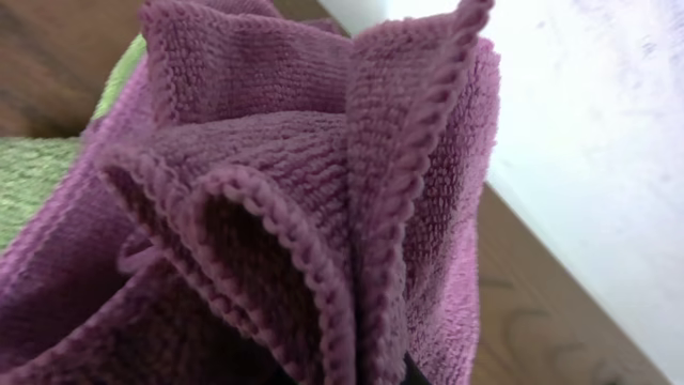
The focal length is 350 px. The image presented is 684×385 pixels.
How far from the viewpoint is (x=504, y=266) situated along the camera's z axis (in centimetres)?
34.2

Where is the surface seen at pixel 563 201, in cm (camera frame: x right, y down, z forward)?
(23.9, 0.9, 37.5)

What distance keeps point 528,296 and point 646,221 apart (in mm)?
148

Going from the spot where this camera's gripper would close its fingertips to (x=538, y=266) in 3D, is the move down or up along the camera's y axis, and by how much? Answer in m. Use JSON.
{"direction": "down", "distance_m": 0.048}

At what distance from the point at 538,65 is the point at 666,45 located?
7.7 cm

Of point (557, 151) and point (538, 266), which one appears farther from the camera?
point (538, 266)

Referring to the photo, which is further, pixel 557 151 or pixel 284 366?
pixel 557 151

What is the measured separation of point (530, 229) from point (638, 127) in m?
0.14

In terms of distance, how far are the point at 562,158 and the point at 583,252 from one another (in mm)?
173

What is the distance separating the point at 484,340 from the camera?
31.4cm

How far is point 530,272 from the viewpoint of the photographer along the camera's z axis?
0.37 metres

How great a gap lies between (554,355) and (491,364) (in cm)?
13.5

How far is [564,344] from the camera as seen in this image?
0.41 metres

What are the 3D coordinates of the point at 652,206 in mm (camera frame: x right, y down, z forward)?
(311, 14, 347)

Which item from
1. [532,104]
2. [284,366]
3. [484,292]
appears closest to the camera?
[284,366]

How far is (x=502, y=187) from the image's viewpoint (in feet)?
1.15

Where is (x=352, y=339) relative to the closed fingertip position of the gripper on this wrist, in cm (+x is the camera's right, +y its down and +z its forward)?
(0.2, -1.0, -3.9)

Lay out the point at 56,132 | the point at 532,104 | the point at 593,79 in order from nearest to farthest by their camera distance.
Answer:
the point at 56,132, the point at 593,79, the point at 532,104

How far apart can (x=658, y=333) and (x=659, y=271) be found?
0.685 feet

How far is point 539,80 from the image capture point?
0.27 metres

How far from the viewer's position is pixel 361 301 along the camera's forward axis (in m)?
0.06

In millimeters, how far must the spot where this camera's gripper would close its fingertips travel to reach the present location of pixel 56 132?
135

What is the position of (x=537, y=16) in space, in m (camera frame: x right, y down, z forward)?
(0.134, -0.123, 0.238)

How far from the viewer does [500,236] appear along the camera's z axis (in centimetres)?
33.9

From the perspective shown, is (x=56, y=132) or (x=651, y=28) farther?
(x=651, y=28)

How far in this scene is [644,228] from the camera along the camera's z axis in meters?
0.37

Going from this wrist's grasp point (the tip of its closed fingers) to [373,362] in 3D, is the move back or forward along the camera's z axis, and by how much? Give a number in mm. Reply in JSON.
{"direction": "back", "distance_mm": 38}
